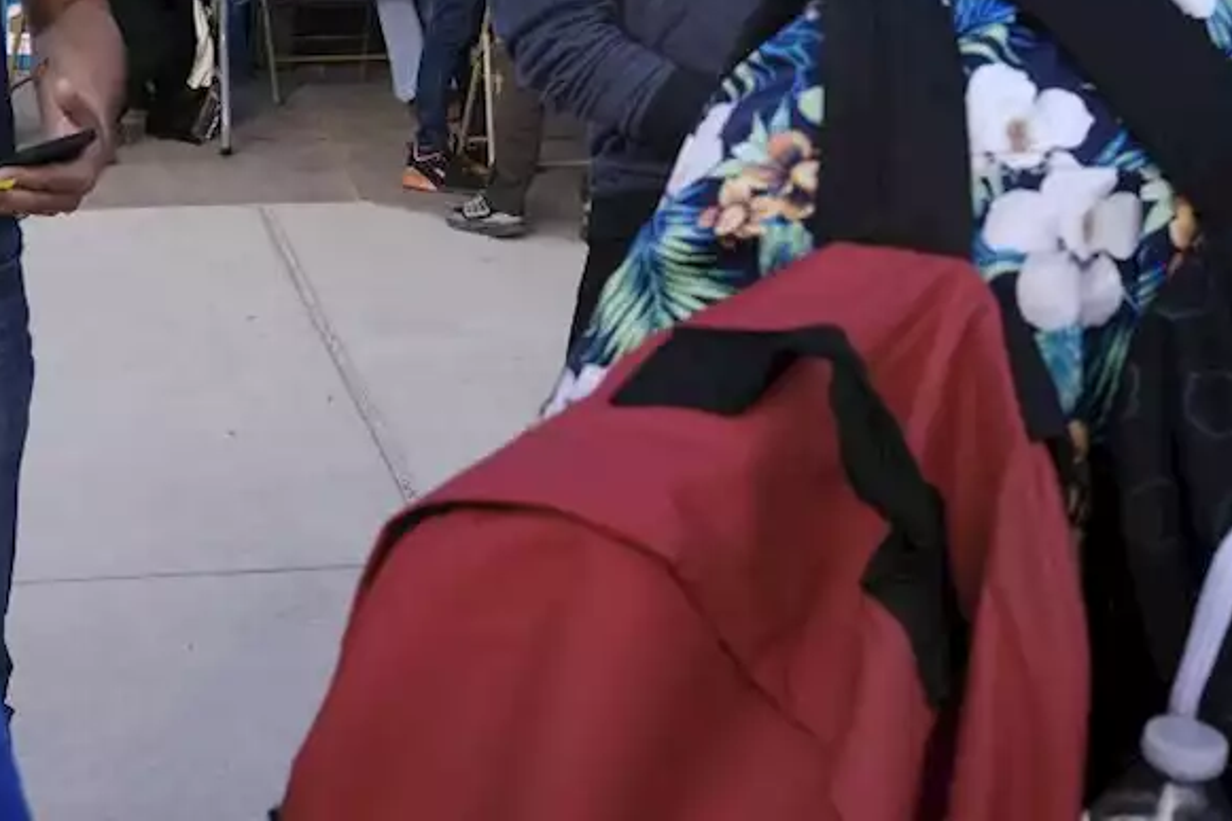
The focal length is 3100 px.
1. is the red backpack @ (x=753, y=537) further away than 7.3 ft from cam
no
2. what depth is the tropical floral print shirt @ (x=1048, y=124) at
about 4.3 ft
3. From the camera, how far is the spot at (x=1052, y=232)?
about 4.3 ft
